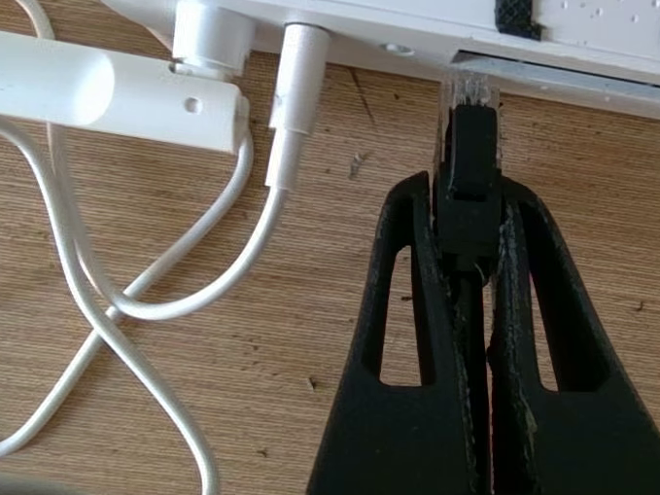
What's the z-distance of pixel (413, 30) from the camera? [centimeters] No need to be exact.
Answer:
12
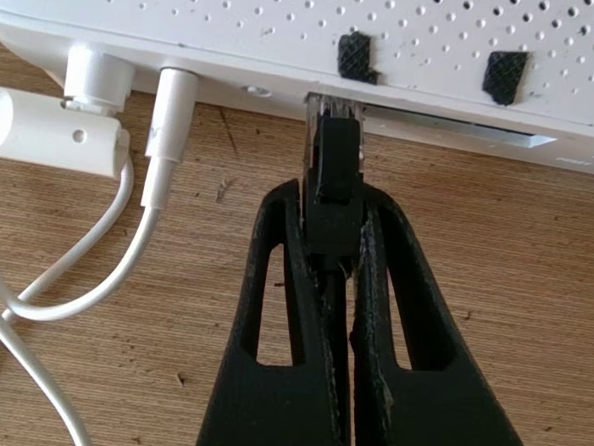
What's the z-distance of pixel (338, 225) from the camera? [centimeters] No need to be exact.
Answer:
12
